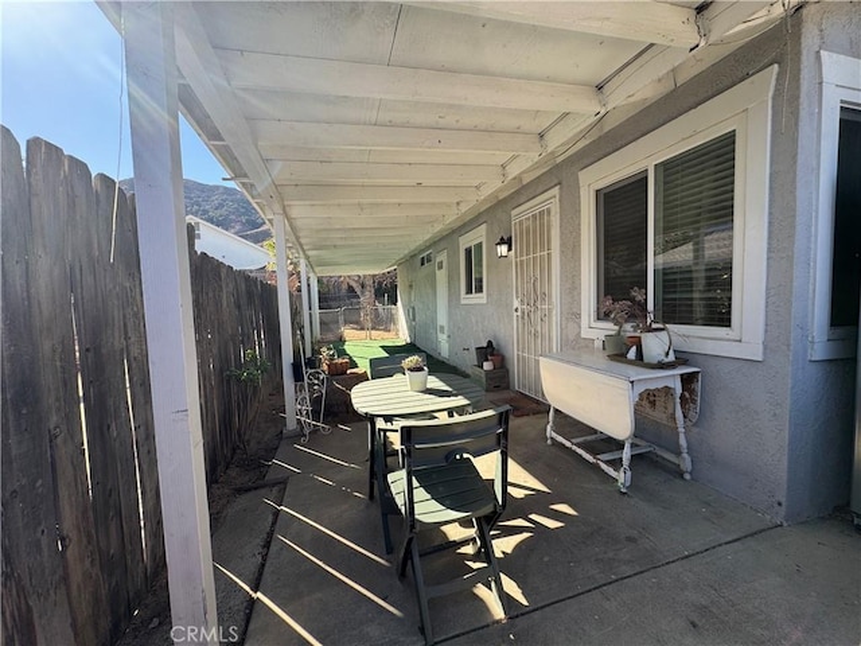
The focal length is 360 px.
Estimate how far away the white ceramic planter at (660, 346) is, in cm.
251.0
